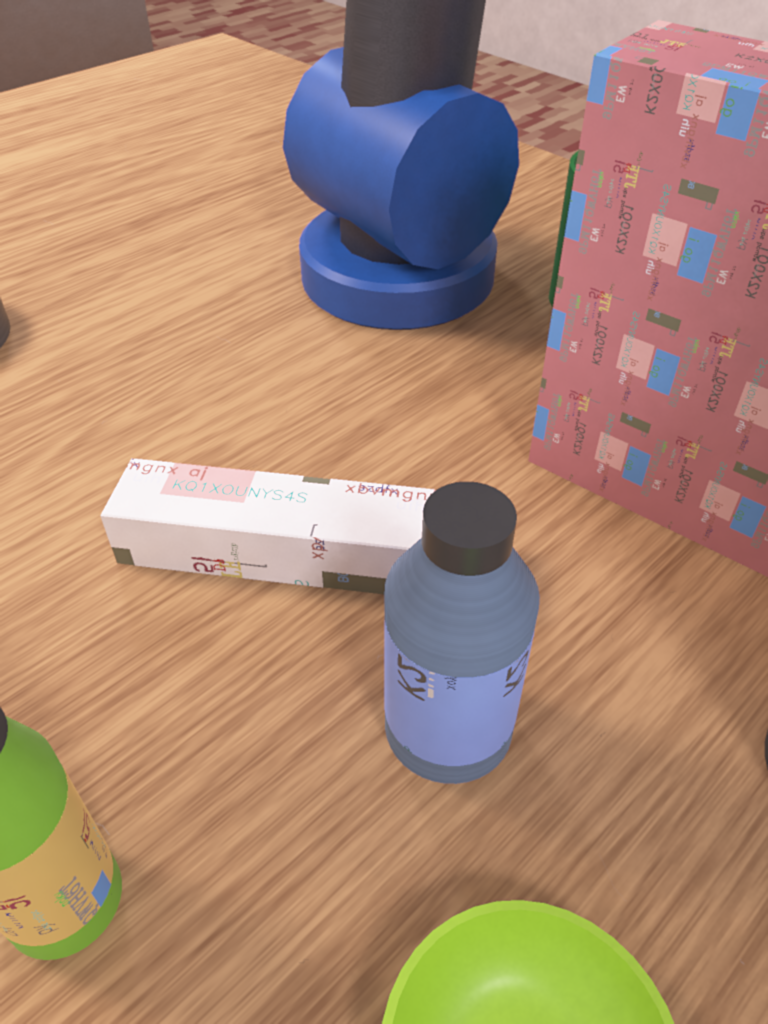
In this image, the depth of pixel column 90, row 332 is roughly 56.8 cm.
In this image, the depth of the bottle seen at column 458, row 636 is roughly 27.3 cm.
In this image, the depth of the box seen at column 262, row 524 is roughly 39.1 cm.
